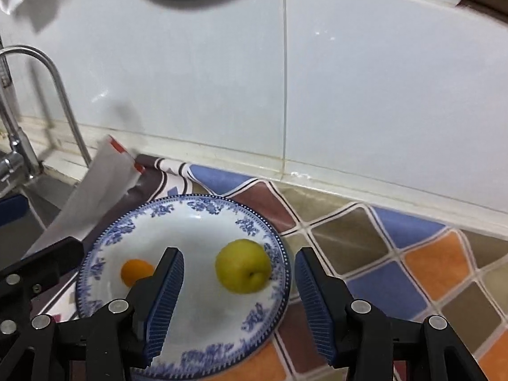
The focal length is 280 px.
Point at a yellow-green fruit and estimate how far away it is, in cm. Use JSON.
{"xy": [243, 265], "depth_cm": 22.2}
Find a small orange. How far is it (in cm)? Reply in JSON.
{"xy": [136, 271], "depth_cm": 24.0}
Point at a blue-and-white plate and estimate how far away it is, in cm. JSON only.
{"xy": [191, 359], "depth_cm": 18.6}
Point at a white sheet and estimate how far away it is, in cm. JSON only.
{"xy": [92, 194], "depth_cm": 31.4}
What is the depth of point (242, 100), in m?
0.28
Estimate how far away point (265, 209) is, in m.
0.31
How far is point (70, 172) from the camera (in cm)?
43.8
